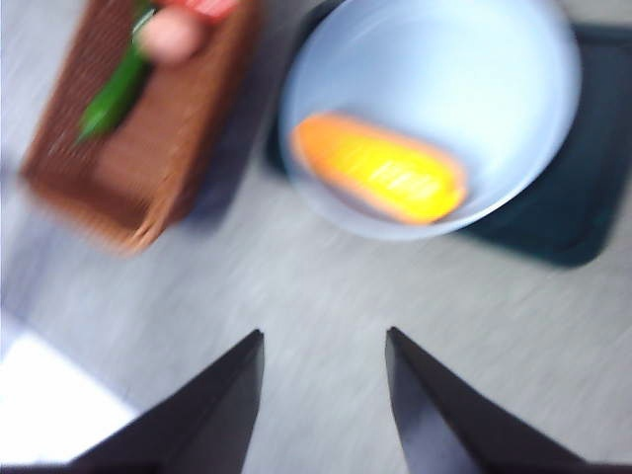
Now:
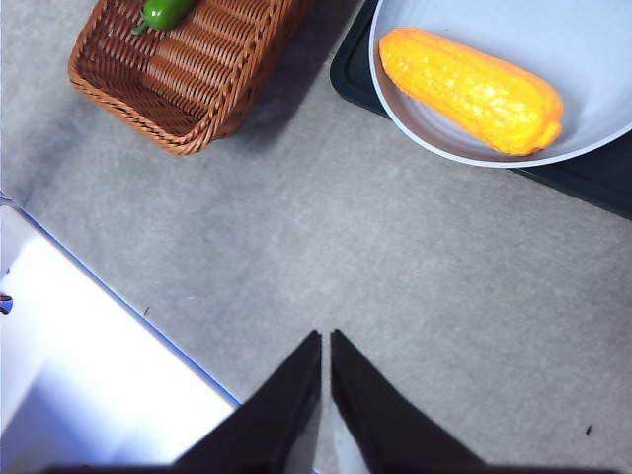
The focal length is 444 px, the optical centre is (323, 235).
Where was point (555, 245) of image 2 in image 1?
[478, 295]
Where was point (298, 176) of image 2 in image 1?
[247, 253]
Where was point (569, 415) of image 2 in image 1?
hidden
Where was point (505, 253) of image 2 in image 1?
[437, 307]
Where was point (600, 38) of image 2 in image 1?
[490, 103]
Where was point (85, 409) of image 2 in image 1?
out of view
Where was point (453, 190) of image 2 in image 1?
[385, 252]
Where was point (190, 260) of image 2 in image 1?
[157, 344]
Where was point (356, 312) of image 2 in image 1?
[315, 378]
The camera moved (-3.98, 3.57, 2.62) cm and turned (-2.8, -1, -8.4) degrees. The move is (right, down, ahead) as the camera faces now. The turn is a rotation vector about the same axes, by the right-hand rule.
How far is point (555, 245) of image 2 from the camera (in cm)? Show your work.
In image 1: (478, 295)
Lens distortion: small
Corrected for the turn = (478, 295) rotated by (2.8, 1, 8.4) degrees = (477, 296)
Shift in x = 477 − 555 = -78 px
Pixels from centre = 477 − 323 = 154 px
Depth = (focal length × move right − pixels from centre × move ahead) ÷ shift = (444 × (-3.98) − 154 × 2.62) ÷ (-78) = (-1767.12 − 403.48) ÷ (-78) = -2170.6 ÷ (-78) = 27.8 cm
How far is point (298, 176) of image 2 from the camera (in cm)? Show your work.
In image 1: (247, 253)
Lens distortion: small
Corrected for the turn = (247, 253) rotated by (2.8, 1, 8.4) degrees = (255, 221)
Shift in y = 221 − 176 = 45 px
Pixels from centre = 221 − 235 = -14 px
Depth = (focal length × move down − pixels from centre × move ahead) ÷ shift = (444 × 3.57 − (-14) × 2.62) ÷ 45 = (1585.08 − (-36.68)) ÷ 45 = 1621.76 ÷ 45 = 36.0 cm
